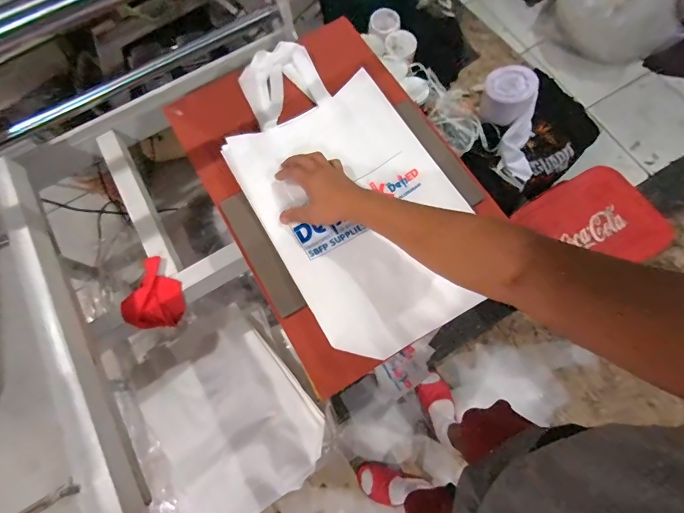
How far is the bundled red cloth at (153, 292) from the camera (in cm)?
68.6
